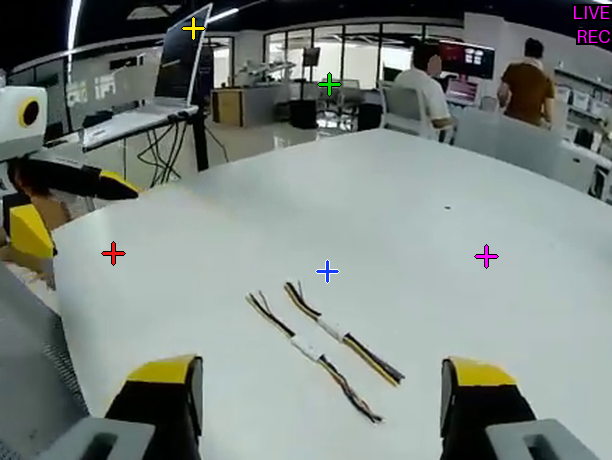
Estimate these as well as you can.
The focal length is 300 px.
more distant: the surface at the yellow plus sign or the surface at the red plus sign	The surface at the yellow plus sign.
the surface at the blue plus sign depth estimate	346 mm.
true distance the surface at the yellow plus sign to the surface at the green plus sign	5643 mm.
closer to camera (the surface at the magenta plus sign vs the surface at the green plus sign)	The surface at the magenta plus sign.
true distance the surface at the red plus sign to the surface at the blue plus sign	310 mm.
